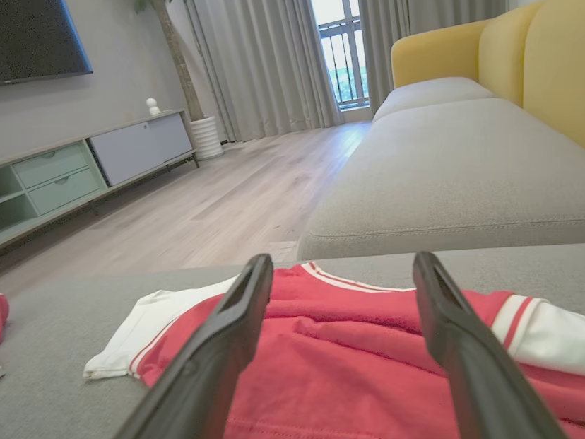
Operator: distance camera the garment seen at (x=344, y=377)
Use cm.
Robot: 19.7 centimeters.
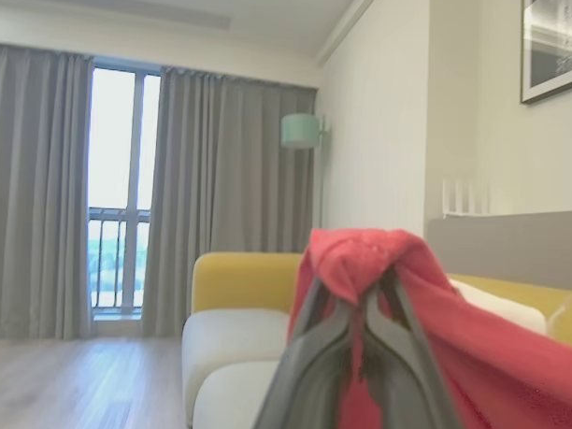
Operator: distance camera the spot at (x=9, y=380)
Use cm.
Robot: 243.6 centimeters.
